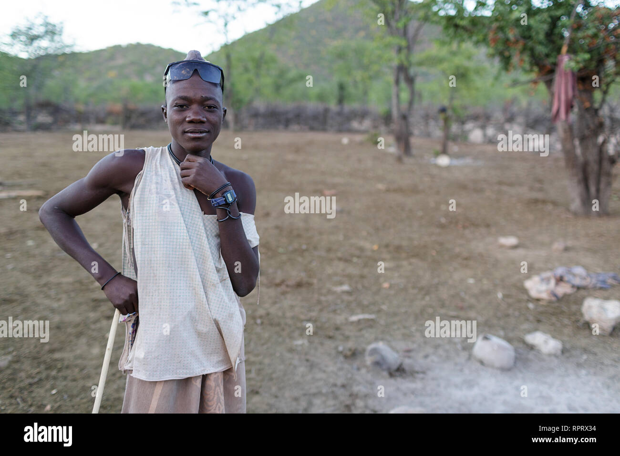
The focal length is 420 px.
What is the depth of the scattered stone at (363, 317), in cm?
404.7
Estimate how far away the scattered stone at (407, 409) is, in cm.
266.6
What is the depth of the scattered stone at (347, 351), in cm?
346.3
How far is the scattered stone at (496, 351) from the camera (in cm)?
334.8
